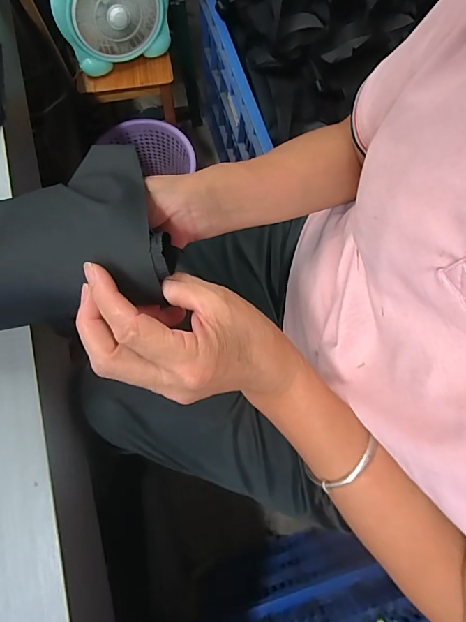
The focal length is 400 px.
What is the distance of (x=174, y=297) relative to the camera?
9.98 inches

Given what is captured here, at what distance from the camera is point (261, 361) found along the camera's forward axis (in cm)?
26.3

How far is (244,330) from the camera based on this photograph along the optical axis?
25.8cm

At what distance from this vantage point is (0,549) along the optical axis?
14.34 inches

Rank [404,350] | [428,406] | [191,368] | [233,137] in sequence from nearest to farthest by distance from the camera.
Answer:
[191,368] < [428,406] < [404,350] < [233,137]

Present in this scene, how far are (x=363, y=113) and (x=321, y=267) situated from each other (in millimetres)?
151

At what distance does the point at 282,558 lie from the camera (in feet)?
3.141

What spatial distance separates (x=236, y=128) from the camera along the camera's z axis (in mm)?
936

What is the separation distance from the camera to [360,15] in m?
0.794

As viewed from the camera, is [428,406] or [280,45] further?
[280,45]

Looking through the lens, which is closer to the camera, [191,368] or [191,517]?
[191,368]

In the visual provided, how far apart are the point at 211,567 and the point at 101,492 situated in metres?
0.305

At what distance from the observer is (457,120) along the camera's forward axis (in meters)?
0.215

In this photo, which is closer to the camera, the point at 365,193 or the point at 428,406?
the point at 428,406

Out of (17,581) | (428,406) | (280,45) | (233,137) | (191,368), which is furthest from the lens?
(233,137)

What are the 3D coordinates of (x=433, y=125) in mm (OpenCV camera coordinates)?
(119, -114, 229)

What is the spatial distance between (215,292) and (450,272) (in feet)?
0.449

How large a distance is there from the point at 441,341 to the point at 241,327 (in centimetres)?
12.2

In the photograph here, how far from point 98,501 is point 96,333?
0.949 m

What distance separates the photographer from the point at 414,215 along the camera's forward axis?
0.250 meters

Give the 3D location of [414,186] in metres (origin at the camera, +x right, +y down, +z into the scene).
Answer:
(0.113, -0.082, 0.247)

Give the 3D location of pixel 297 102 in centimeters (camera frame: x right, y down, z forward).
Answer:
(12.8, -42.6, 73.6)

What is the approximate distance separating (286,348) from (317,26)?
0.778 m
